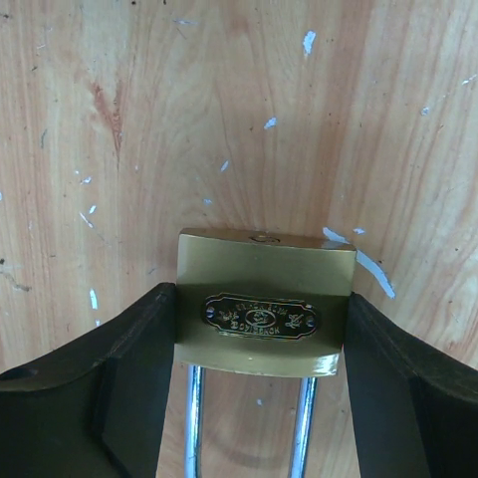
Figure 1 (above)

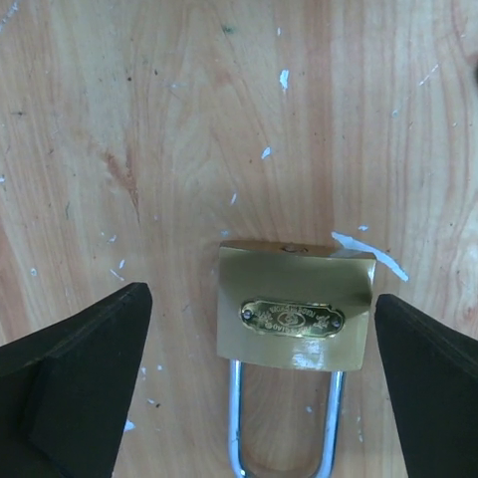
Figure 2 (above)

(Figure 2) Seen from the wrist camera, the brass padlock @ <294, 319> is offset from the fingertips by 0.5 inches right.
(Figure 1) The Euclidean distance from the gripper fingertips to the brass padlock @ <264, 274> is 0.7 inches.
